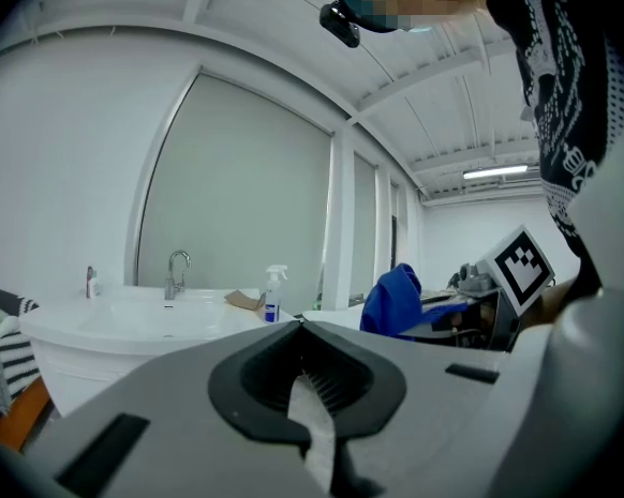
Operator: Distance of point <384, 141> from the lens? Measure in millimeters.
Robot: 2013
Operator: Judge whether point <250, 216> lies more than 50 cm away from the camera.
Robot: yes
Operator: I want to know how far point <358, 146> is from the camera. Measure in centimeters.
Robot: 201.8
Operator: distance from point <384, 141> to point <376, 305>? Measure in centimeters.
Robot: 266.6
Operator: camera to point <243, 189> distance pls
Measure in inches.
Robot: 44.1
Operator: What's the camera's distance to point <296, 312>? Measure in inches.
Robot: 57.3
